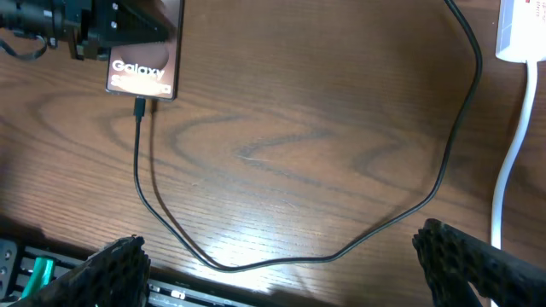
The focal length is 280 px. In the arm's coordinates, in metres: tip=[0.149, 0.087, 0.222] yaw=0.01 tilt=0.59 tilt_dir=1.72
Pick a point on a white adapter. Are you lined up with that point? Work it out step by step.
White adapter: pixel (522, 16)
Spot straight below the gripper: (290, 213)
Gap right in the image ≈ 0.255 m
Gap up in the image ≈ 0.214 m
Image right, in the arm's axes = (cos(yaw), sin(yaw)) = (cos(0.01), sin(0.01)) = (1.000, 0.010)
Image up, in the arm's axes = (-sin(yaw), cos(yaw)) = (-0.010, 1.000)
Move = gap right · image right + gap up · image up = 0.255 · (1.000, 0.010) + 0.214 · (-0.010, 1.000) = (0.253, 0.217) m
New position = tip + move = (0.149, 0.087) + (0.253, 0.217) = (0.402, 0.304) m
Distance to move = √(0.253² + 0.217²) = 0.333 m
Lined up (within 0.02 m)? 0.333 ≥ 0.02, so no
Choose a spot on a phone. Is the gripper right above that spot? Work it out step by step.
Phone: pixel (142, 63)
Spot straight below the gripper: (290, 213)
Gap right in the image ≈ -0.182 m
Gap up in the image ≈ 0.185 m
Image right, in the arm's axes = (cos(yaw), sin(yaw)) = (cos(0.01), sin(0.01)) = (1.000, 0.010)
Image up, in the arm's axes = (-sin(yaw), cos(yaw)) = (-0.010, 1.000)
Move = gap right · image right + gap up · image up = -0.182 · (1.000, 0.010) + 0.185 · (-0.010, 1.000) = (-0.184, 0.183) m
New position = tip + move = (0.149, 0.087) + (-0.184, 0.183) = (-0.035, 0.270) m
Distance to move = √((-0.184)² + 0.183²) = 0.260 m
Lined up (within 0.02 m)? 0.260 ≥ 0.02, so no
